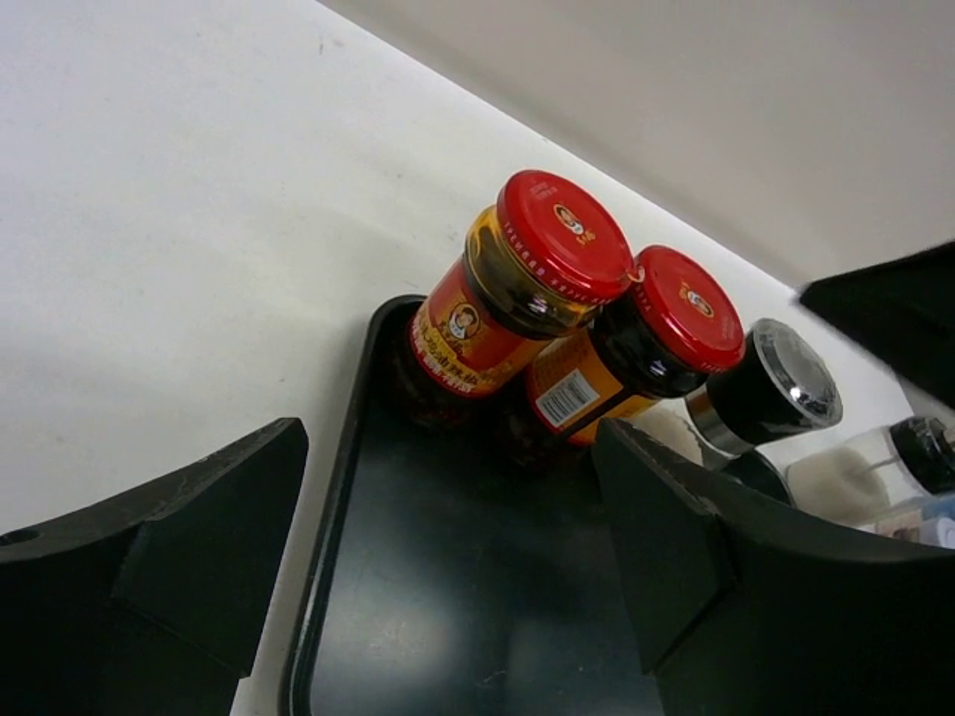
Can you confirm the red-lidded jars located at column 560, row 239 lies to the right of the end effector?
yes
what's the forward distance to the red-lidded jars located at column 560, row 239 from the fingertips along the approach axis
10.0 centimeters
